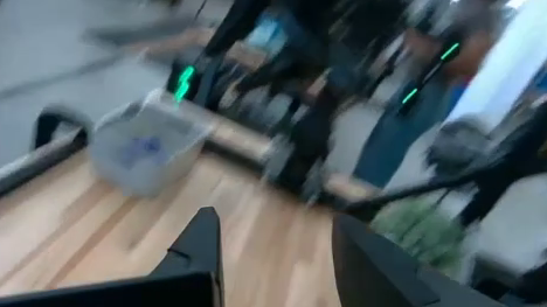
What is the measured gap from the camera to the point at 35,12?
351.2 cm

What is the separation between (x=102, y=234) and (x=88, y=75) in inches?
108.72

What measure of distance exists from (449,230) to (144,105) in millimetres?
593

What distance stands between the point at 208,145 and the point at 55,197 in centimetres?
34.2

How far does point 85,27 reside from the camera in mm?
3729

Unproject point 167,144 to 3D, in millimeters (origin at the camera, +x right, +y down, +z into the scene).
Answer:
(-208, -18, 745)

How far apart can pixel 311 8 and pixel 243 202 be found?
412 millimetres

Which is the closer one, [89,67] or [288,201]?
[288,201]

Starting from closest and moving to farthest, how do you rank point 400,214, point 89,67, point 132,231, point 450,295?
point 450,295 < point 132,231 < point 400,214 < point 89,67

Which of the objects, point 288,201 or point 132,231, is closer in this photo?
point 132,231

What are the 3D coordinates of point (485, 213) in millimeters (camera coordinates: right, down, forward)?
(418, 118, 737)

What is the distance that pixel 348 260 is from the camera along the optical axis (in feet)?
0.28

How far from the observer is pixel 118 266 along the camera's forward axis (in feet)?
1.53

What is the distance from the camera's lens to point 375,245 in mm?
82

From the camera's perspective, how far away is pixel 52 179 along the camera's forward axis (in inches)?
21.88

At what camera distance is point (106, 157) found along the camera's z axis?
1.919ft

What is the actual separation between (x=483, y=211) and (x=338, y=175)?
32.1 cm

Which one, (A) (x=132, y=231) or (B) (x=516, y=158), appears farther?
(B) (x=516, y=158)

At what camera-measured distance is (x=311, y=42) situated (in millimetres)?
377

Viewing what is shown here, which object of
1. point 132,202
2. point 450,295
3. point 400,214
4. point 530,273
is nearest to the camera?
point 450,295

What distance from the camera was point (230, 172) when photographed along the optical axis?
0.77 m

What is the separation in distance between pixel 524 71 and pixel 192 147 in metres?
3.89

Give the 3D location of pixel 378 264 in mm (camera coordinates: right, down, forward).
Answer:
(20, 22, 73)
